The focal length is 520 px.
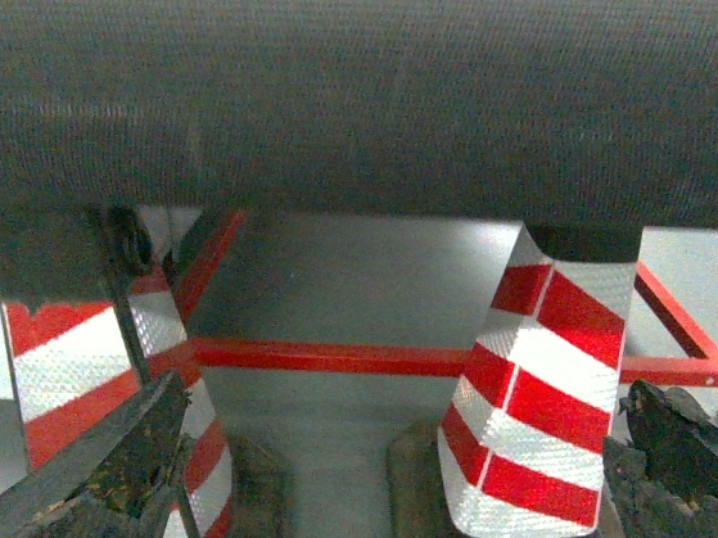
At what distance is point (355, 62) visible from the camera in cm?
12.5

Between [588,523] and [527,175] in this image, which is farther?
[588,523]

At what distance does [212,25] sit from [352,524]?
0.825 m

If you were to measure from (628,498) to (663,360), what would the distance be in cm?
104.0

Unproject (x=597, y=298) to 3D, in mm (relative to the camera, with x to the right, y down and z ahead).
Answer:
(258, 32, 556)

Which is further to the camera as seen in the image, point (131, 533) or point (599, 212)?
point (599, 212)

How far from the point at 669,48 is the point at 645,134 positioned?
21 mm

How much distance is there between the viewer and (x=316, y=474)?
88.7 centimetres

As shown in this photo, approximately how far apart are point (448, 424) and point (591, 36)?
0.721 metres

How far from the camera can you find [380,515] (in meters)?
0.821

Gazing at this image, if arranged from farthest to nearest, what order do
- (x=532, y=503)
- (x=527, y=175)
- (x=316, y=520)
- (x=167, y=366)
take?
(x=316, y=520) → (x=532, y=503) → (x=167, y=366) → (x=527, y=175)

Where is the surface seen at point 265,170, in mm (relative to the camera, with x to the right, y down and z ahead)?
(-26, -27, 143)

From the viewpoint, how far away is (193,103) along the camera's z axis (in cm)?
13.2

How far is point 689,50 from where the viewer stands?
125mm

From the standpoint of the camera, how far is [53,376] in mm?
471

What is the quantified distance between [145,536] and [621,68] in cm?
14.2

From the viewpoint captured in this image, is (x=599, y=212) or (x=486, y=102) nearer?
(x=486, y=102)

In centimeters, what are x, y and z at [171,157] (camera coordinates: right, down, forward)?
(-5.1, -3.0, 14.2)

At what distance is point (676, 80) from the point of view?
12.8 cm

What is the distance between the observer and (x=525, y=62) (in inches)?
4.93

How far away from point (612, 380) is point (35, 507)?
2.097 feet

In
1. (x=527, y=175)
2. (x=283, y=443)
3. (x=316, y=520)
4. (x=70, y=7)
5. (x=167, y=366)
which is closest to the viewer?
(x=70, y=7)

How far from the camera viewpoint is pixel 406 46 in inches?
4.81
